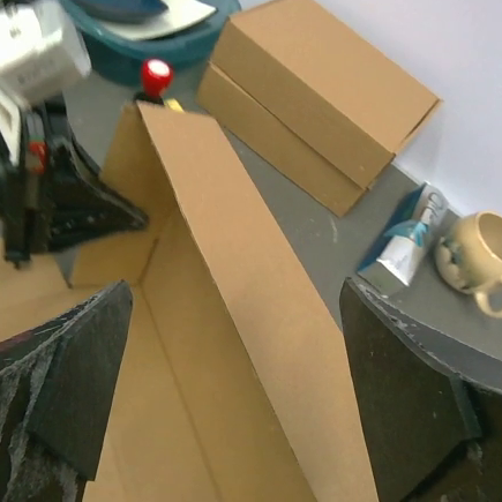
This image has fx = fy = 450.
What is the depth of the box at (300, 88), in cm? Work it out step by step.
True size ~ 25.4 cm
Endpoints: (224, 28), (391, 159)
Apparent size = sqrt((391 - 224)**2 + (159 - 28)**2) = 212 px
Distance from the camera = focal length * true size / apparent size = 450 * 25.4 / 212 = 53.9 cm
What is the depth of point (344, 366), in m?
0.218
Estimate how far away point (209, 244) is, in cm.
22.7
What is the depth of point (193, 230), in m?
0.227
